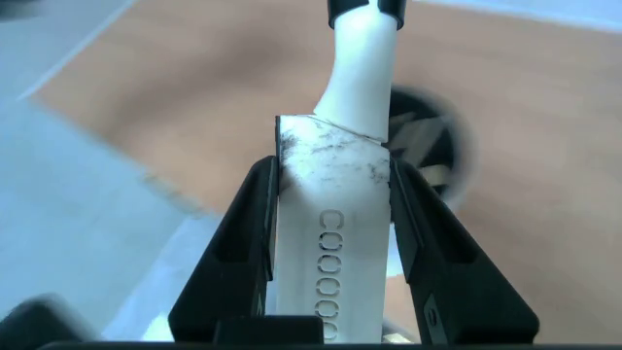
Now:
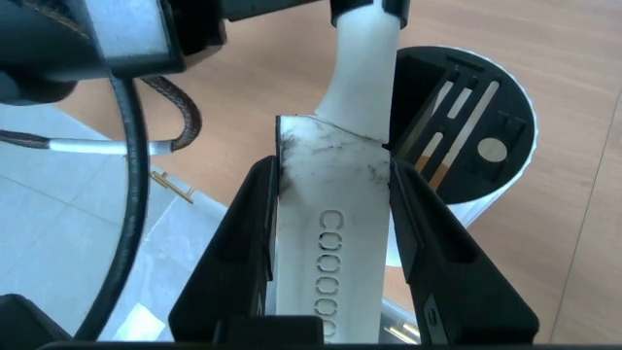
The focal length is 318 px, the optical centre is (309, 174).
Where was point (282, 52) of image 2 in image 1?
[287, 77]
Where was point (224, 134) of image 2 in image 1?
[233, 153]
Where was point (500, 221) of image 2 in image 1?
hidden
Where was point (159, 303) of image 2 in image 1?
hidden
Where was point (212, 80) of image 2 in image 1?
[224, 103]
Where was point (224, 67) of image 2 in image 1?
[236, 91]
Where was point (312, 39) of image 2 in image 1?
[315, 64]
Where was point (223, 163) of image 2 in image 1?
[231, 179]
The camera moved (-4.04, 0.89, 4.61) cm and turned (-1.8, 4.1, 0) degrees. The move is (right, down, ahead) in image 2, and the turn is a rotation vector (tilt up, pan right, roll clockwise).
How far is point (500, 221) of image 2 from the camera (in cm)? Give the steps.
In image 1: hidden, so can't triangulate
Depth by eye ≈ 39.3 cm
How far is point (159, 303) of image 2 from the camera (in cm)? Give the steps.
In image 1: hidden, so can't triangulate
Depth by eye ≈ 124.1 cm
